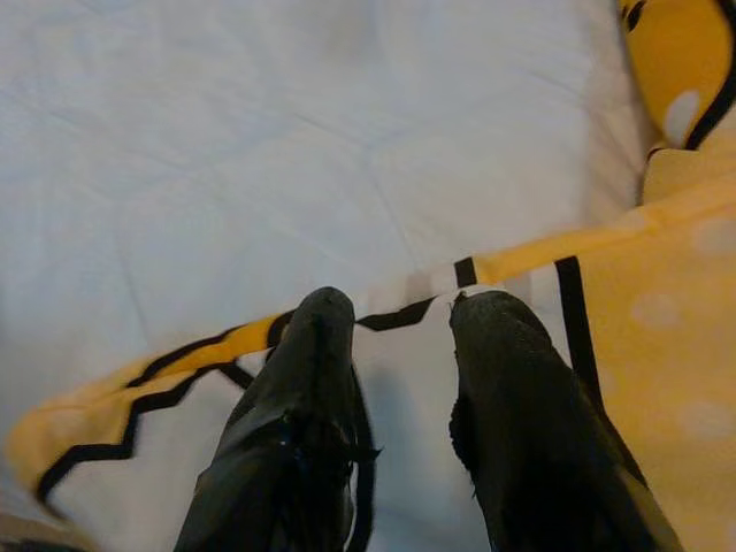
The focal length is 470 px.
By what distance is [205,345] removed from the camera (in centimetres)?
16.0

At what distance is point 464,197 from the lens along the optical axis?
173 millimetres

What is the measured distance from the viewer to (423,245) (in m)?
0.166

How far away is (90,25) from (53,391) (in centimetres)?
17.3

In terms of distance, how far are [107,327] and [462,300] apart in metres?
0.131

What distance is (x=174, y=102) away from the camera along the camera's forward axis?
0.198 metres

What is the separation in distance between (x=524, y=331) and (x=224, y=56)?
0.634 feet

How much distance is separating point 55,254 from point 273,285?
8.7 centimetres

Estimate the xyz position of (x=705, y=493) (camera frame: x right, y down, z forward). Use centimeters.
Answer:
(8.4, 5.4, 11.1)

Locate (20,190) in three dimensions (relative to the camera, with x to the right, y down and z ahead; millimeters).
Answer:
(-139, -34, 184)

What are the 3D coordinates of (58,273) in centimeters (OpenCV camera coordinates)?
(-11.5, 0.0, 17.2)

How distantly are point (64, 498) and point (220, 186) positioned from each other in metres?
0.123

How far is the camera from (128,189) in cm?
18.2

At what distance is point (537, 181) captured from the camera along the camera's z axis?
173mm

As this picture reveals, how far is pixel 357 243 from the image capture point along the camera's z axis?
0.551ft

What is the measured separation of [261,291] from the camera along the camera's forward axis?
0.163 m

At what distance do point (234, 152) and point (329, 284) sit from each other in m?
0.072

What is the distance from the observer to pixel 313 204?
0.176m
